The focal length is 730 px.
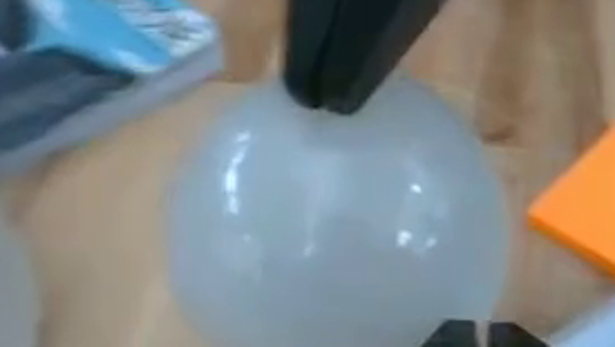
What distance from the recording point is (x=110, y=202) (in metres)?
0.314

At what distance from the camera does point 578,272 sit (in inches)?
10.36

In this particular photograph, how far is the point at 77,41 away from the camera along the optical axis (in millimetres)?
379

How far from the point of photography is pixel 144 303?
274 millimetres

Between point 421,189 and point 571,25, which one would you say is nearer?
point 421,189

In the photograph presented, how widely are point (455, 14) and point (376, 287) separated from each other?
0.305m

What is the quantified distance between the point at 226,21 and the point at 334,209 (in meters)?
0.306

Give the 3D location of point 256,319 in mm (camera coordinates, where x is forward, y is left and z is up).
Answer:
(120, 8, -24)

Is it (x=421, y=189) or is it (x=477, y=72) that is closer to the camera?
(x=421, y=189)

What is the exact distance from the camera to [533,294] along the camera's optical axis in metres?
0.259

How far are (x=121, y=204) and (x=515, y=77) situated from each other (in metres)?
0.192

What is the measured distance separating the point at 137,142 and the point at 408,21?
25.7 centimetres

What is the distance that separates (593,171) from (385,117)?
206 mm

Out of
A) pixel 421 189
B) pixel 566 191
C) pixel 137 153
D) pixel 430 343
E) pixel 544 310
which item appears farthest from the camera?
pixel 137 153

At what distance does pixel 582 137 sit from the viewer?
0.316 meters

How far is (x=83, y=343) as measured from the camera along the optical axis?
26.3 cm

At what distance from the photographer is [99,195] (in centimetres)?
31.6

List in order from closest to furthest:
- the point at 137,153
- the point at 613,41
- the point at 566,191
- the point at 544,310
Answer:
the point at 544,310 < the point at 566,191 < the point at 137,153 < the point at 613,41

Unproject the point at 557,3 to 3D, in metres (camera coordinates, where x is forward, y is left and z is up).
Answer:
(0.391, -0.138, 0.093)

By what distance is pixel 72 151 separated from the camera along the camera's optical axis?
0.339 meters

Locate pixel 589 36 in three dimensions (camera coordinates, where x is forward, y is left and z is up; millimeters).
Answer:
(369, -147, 71)

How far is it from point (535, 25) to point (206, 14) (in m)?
0.177

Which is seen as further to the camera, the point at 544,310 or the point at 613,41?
the point at 613,41
